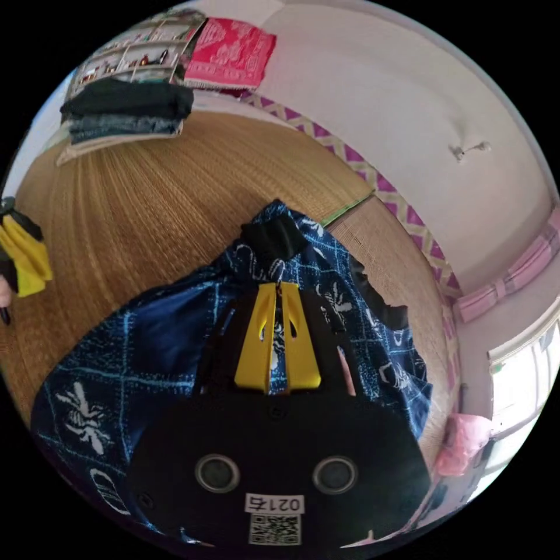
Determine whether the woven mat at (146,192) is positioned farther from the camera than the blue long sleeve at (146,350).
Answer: Yep
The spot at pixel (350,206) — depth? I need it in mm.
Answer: Roughly 856 millimeters
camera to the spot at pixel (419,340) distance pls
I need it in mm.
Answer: Roughly 668 millimeters
